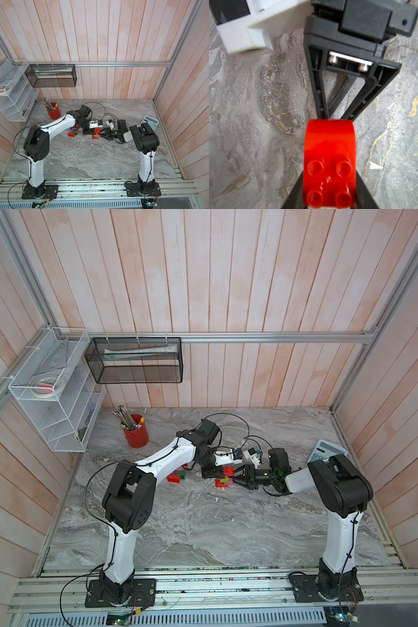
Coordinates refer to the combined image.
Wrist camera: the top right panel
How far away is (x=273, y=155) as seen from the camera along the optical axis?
177 mm

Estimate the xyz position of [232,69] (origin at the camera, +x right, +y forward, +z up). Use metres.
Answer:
(-0.121, 0.198, 0.050)

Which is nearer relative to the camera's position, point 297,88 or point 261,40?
point 261,40

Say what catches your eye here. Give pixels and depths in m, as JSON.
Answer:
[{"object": "red brick", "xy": [330, 163], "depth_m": 0.069}]

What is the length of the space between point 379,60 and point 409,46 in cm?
13.8

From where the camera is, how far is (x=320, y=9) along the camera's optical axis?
0.258 feet

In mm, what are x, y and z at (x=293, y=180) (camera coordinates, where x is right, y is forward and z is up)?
(-27, 169, -101)

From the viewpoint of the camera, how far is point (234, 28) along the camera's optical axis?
9.3 centimetres

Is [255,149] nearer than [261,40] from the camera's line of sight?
No

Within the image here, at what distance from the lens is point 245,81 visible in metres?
0.193

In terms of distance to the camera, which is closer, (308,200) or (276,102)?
(308,200)

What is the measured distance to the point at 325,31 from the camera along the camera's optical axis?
7.5 cm

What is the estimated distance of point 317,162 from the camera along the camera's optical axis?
6.8 centimetres

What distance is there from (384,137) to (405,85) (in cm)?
7.7

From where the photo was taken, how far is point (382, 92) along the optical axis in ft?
0.517

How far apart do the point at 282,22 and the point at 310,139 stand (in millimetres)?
84

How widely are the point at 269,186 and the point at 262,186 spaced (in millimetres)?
11

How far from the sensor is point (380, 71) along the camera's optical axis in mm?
80
